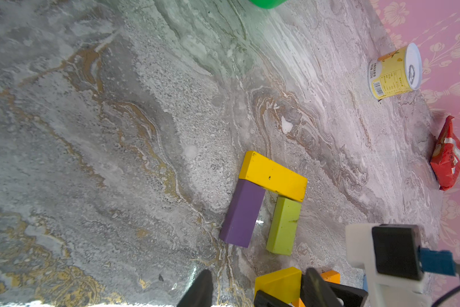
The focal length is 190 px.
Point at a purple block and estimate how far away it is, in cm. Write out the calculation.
Position in the image: (237, 227)
Edge pixels: (228, 208), (256, 217)
Size in pixels = sqrt((256 - 228)**2 + (217 - 208)**2) = 29 px
Actual size ~ 3.1 cm
Distance = focal length * actual size / size in pixels = 190 * 3.1 / 29 = 20.3 cm
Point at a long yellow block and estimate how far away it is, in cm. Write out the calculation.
Position in the image: (262, 170)
Edge pixels: (269, 190), (279, 164)
Size in pixels = sqrt((279 - 269)**2 + (190 - 164)**2) = 28 px
Actual size ~ 3.0 cm
Distance = focal length * actual size / size in pixels = 190 * 3.0 / 28 = 20.4 cm
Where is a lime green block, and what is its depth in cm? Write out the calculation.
Position in the image: (288, 207)
Edge pixels: (271, 223), (296, 229)
Size in pixels = sqrt((296 - 271)**2 + (229 - 223)**2) = 26 px
Actual size ~ 3.2 cm
Distance = focal length * actual size / size in pixels = 190 * 3.2 / 26 = 23.4 cm
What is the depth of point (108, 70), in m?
0.144
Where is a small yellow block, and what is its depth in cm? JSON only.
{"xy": [279, 283], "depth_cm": 20.4}
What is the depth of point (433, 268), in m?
0.121
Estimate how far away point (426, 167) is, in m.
0.560
